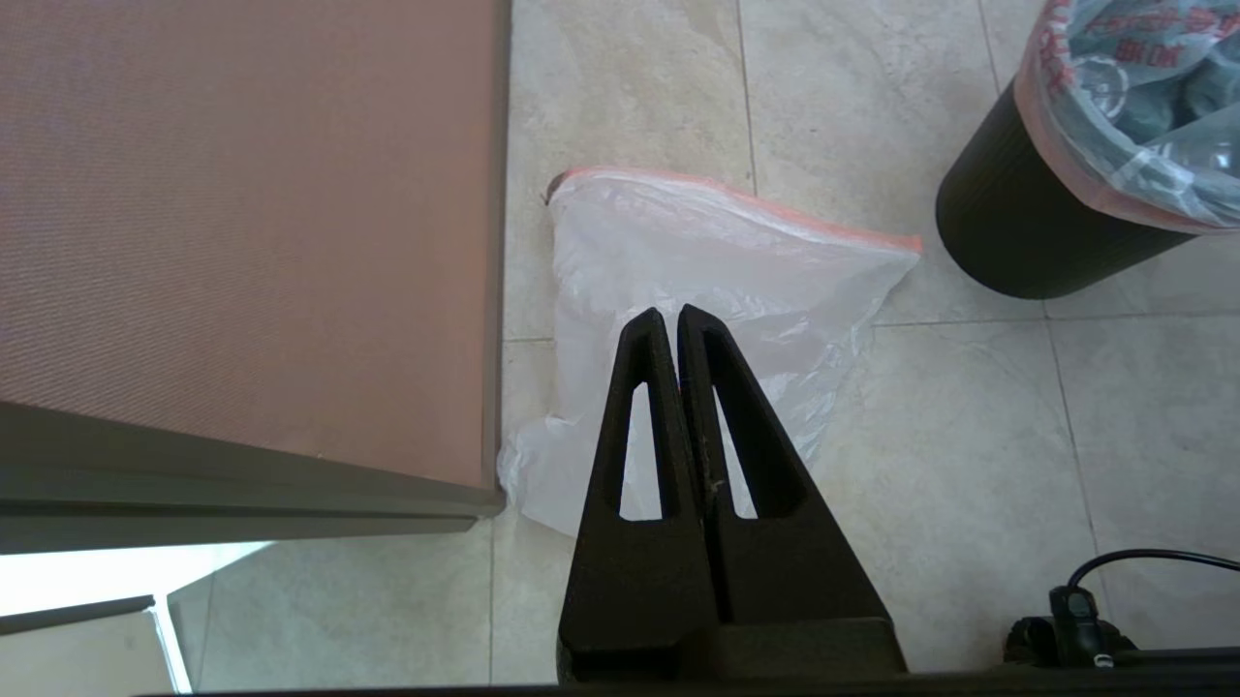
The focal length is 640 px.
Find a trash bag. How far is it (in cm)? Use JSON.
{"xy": [669, 240], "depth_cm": 63.1}
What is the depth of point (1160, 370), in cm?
66.5
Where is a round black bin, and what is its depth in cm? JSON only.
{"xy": [1031, 240], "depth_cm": 60.3}
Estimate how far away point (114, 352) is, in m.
0.200
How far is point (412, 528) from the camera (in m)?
0.465
